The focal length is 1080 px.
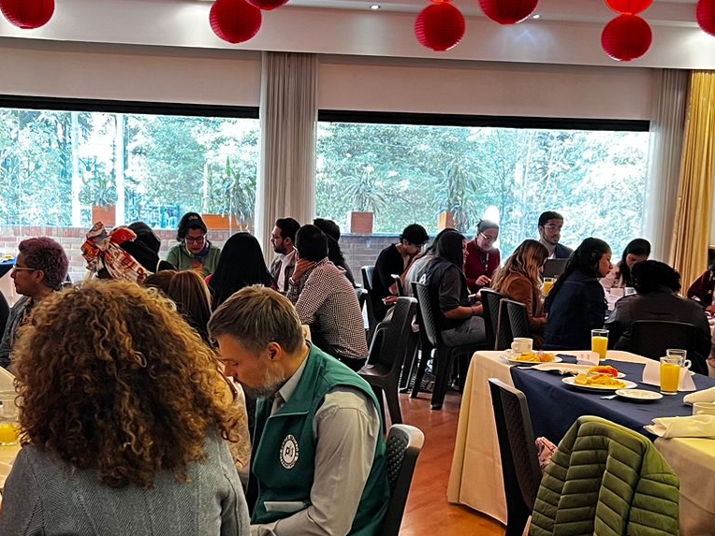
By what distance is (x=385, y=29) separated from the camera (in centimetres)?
1041

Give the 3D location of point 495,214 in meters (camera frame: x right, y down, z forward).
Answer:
(1.44, -0.55, 11.50)

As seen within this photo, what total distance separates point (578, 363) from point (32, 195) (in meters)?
7.01

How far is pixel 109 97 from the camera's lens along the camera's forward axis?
10227 millimetres

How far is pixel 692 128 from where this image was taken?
1127 centimetres

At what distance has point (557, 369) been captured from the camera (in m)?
4.66

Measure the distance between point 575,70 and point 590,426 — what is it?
346 inches

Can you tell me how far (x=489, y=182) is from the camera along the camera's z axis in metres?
11.4

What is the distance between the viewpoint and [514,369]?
15.5ft

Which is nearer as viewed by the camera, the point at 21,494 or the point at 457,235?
the point at 21,494

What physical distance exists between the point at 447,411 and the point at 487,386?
2.71 meters

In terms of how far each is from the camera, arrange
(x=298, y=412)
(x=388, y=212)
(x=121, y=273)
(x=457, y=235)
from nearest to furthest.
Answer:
(x=298, y=412)
(x=121, y=273)
(x=457, y=235)
(x=388, y=212)

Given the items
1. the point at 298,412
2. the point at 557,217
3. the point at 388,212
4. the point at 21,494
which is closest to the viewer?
the point at 21,494

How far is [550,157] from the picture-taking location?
11520 millimetres

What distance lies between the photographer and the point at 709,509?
3.21 meters

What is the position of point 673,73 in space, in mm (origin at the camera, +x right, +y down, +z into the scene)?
(3193, -1959, 11357)

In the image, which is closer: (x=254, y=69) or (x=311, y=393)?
(x=311, y=393)

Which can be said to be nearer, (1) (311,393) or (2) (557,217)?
(1) (311,393)

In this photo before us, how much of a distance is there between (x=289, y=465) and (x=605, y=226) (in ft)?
31.4

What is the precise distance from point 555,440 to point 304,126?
6.70 metres

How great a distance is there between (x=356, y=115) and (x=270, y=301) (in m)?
8.28

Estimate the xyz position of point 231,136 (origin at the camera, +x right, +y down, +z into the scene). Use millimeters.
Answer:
(-1247, -1293, 10690)

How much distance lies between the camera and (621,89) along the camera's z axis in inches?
448
